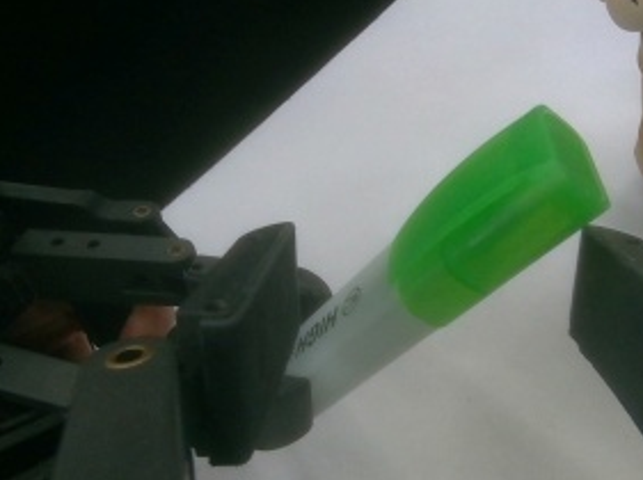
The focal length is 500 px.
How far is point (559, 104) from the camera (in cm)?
28.5
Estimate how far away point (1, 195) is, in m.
0.142
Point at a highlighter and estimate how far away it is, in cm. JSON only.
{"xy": [520, 195], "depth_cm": 6.4}
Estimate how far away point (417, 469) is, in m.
0.186
